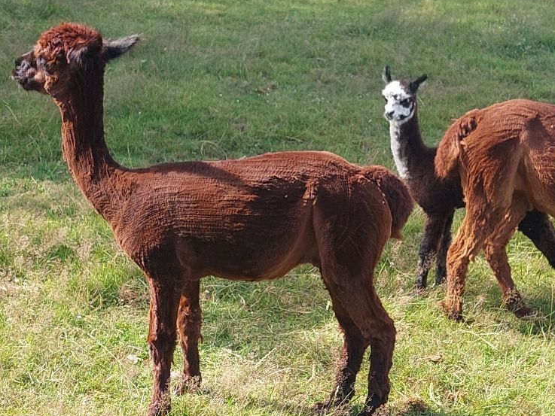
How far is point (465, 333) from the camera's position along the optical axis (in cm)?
550

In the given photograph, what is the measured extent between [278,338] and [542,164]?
1682 millimetres

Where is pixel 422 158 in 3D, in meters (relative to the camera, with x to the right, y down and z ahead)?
(0.87, -0.30, 5.93)

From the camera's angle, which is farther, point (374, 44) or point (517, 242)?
point (374, 44)

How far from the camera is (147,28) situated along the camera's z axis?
1159 cm

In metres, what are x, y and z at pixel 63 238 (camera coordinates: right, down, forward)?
(-1.36, 0.19, 6.23)

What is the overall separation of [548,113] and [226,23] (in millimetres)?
7376

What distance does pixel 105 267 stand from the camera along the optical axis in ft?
19.2

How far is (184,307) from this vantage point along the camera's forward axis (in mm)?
4550

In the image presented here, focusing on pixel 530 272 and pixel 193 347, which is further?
pixel 530 272

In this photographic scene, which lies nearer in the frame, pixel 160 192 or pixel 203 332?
pixel 160 192

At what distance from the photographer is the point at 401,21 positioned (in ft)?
41.2

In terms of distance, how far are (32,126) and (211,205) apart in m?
4.64

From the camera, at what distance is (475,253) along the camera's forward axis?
5.62 metres

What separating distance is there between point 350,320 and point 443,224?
1913 mm

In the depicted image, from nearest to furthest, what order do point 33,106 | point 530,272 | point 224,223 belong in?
point 224,223
point 530,272
point 33,106

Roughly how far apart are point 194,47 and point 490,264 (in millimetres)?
6021

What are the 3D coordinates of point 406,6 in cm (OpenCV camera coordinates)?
(178, -279, 1352)

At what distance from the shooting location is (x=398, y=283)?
6109 millimetres

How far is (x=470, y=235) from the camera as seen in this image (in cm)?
552

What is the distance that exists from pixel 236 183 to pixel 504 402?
1.79 meters

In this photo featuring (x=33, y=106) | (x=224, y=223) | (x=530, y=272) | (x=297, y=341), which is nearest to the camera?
(x=224, y=223)

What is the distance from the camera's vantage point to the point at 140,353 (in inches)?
198
